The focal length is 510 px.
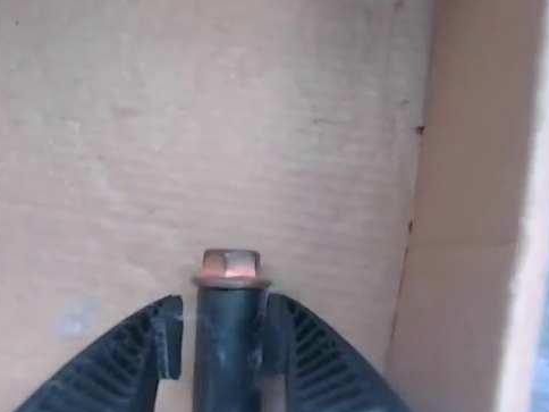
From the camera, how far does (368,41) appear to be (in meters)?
0.152

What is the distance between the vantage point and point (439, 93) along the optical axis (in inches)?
5.34

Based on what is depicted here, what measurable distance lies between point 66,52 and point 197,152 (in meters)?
0.054

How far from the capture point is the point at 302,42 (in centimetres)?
15.3

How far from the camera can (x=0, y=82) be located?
6.39 inches

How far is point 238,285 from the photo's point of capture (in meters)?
0.124

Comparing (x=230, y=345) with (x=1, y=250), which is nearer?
(x=230, y=345)

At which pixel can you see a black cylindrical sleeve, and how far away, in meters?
[227,364], 0.123 meters

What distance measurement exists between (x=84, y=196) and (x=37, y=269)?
27mm

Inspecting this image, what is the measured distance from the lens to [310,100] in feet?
0.499

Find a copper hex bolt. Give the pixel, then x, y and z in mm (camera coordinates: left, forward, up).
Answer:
(229,265), at (11, 127, -15)

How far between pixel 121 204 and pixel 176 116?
0.032m

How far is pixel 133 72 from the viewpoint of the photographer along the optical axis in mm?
157

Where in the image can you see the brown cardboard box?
(110, 116)

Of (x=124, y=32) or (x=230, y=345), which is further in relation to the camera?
(x=124, y=32)

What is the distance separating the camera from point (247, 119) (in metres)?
0.153

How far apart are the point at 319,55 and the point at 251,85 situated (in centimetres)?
2.2

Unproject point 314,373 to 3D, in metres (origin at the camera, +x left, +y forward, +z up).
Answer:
(-0.008, 0.098, -0.032)

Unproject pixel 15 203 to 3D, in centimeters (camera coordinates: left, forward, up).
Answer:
(8.2, 16.0, 0.1)

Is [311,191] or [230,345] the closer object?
[230,345]
